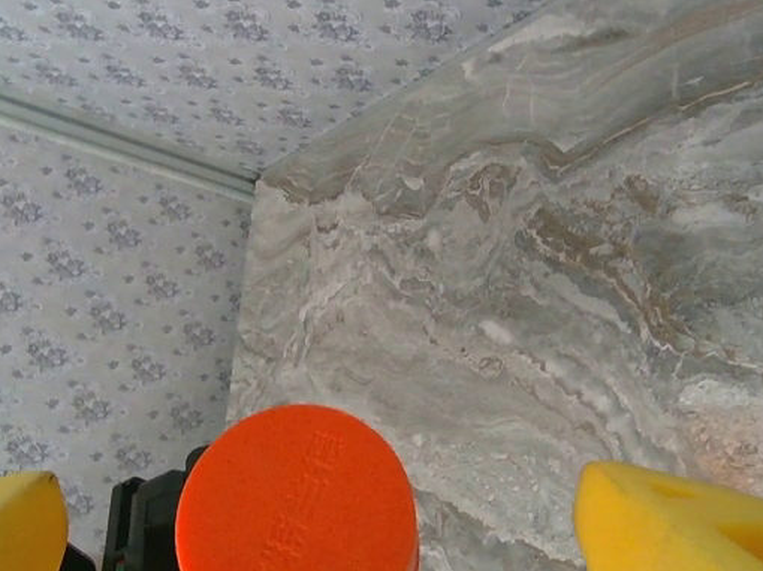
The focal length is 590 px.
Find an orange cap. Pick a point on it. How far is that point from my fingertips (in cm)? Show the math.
Where the fingertips would meet: pixel (319, 495), depth ≈ 9.3 cm
Orange cap: pixel (296, 528), depth ≈ 11.9 cm
Forward = object depth - fingertip depth = 11.9 - 9.3 = 2.6 cm
Right of the fingertips ≈ -0.4 cm
Down from the fingertips ≈ 1.7 cm
Distance = √(forward² + right² + down²) = √(2.6² + (-0.4)² + 1.7²) = 3.1 cm
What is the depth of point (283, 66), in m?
0.617
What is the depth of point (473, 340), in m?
0.455
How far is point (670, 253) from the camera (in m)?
0.344
